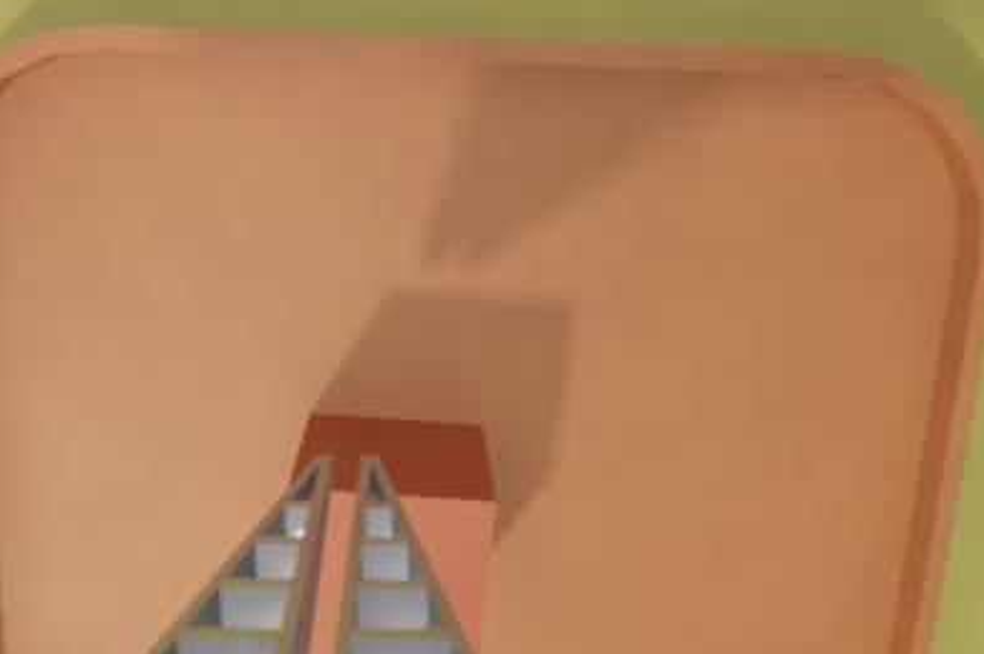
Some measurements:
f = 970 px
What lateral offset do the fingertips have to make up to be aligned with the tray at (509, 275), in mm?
27 mm to the right
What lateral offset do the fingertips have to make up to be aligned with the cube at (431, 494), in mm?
12 mm to the right
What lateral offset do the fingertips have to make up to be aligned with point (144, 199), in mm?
36 mm to the left
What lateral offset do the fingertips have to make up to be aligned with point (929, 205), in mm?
100 mm to the right
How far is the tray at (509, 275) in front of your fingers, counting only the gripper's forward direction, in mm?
36 mm
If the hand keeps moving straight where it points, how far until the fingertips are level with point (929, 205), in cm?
4 cm
